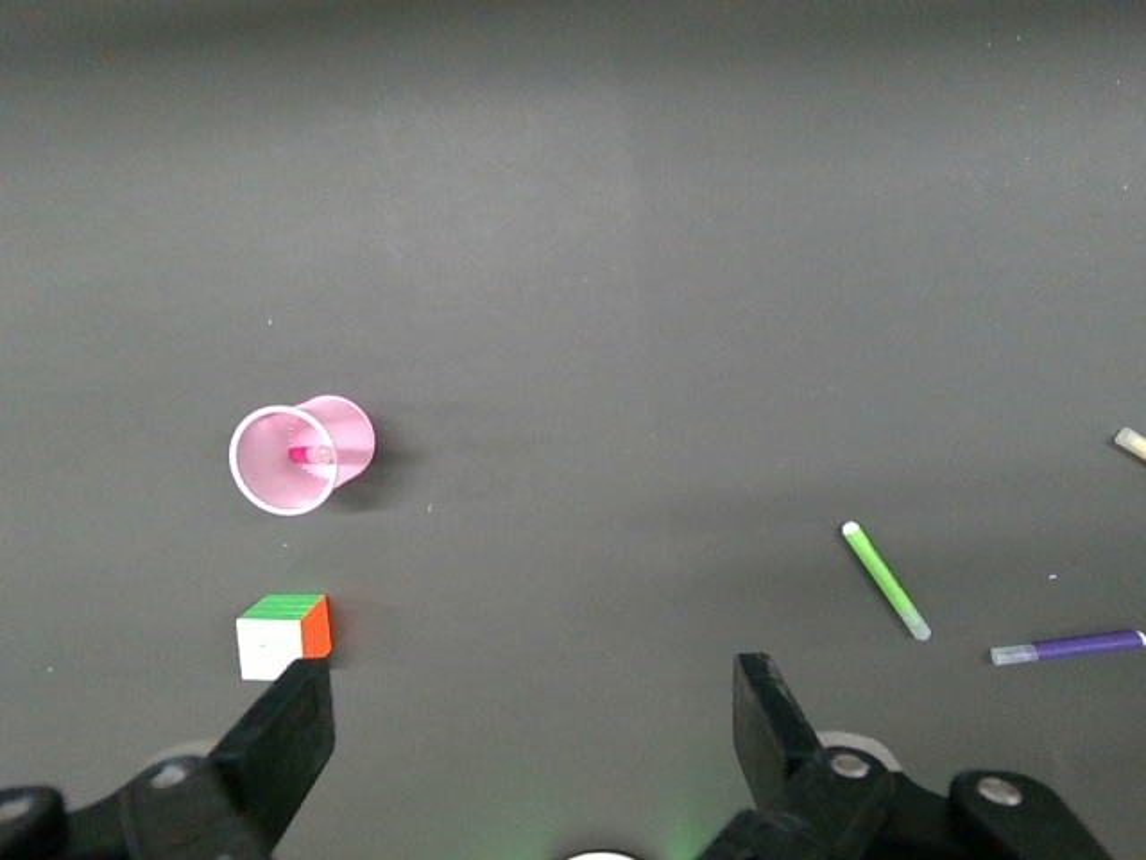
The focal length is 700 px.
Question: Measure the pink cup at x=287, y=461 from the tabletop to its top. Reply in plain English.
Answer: It's 9.6 cm tall.

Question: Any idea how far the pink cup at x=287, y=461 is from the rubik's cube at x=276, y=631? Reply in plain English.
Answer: Roughly 15.6 cm in a straight line.

